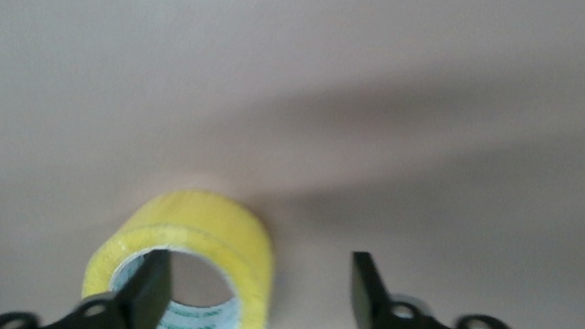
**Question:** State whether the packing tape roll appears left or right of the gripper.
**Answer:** Left

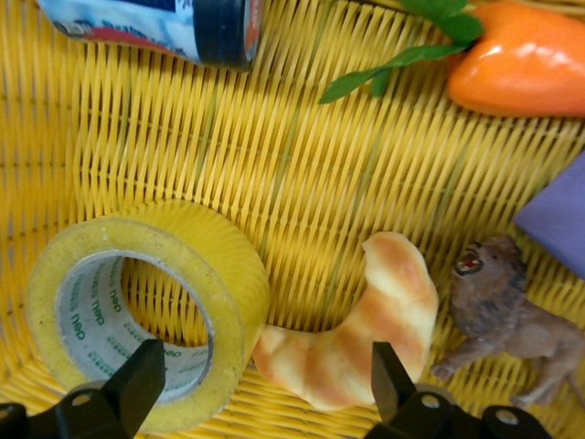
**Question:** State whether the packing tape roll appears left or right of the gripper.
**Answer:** Left

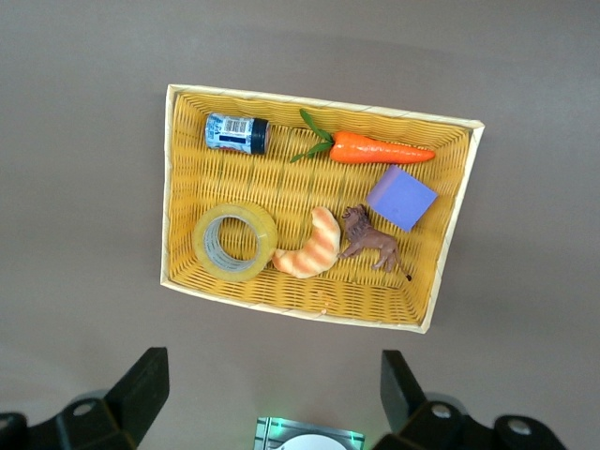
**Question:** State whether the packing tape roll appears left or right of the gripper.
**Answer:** Left

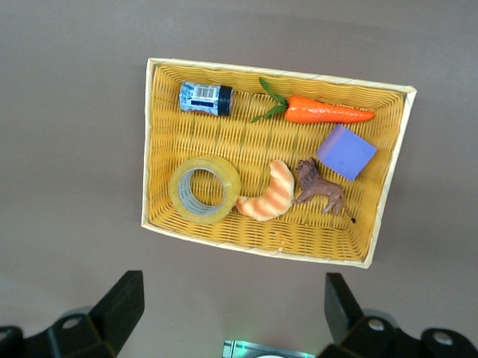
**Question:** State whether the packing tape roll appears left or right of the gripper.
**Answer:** Left

